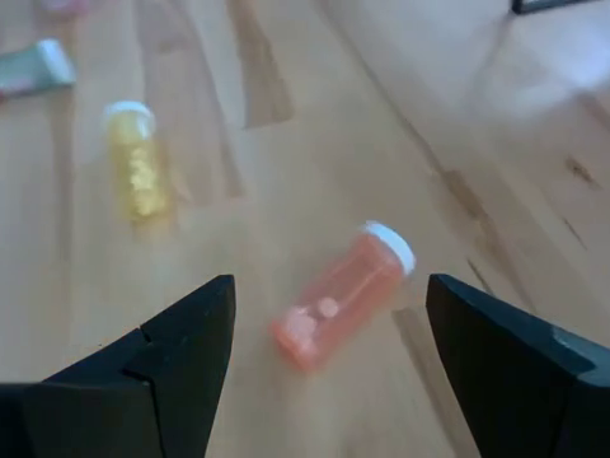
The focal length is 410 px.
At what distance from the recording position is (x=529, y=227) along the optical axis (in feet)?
0.64

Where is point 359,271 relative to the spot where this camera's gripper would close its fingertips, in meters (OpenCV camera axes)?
(0.013, 0.000, 0.063)

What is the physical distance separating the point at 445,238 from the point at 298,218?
0.07 meters

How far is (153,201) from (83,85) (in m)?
0.12

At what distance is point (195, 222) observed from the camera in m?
0.20

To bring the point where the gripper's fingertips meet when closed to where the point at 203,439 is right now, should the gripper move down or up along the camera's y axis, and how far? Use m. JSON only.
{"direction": "down", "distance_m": 0.025}

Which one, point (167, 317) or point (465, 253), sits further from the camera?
point (465, 253)

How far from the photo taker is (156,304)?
177 mm

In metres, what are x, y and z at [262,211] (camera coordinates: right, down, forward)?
(-0.021, -0.009, 0.204)

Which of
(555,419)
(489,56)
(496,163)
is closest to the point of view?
(555,419)

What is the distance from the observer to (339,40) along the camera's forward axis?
28.6 cm

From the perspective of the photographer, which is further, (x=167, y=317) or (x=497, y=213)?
(x=497, y=213)

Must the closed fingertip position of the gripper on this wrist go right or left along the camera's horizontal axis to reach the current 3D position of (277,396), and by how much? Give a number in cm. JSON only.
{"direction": "left", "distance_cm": 2.0}

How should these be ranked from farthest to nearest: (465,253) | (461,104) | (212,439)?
(461,104) > (465,253) > (212,439)

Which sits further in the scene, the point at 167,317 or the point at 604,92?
the point at 604,92

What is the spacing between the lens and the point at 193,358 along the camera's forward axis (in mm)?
73

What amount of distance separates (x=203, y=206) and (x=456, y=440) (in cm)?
14.8

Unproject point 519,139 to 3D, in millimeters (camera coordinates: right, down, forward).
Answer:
(120, -50, 230)

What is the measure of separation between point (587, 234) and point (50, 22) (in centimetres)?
37.8

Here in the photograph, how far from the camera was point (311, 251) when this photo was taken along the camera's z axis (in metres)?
0.19

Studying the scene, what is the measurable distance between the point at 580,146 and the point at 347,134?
0.420ft

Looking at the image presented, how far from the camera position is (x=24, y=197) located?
210mm

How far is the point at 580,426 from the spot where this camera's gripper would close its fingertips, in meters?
0.06

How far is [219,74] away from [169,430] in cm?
24.4

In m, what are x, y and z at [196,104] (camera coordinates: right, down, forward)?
(-0.066, -0.076, 0.250)

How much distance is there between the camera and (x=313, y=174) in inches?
8.54

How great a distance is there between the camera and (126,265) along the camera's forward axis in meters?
0.19
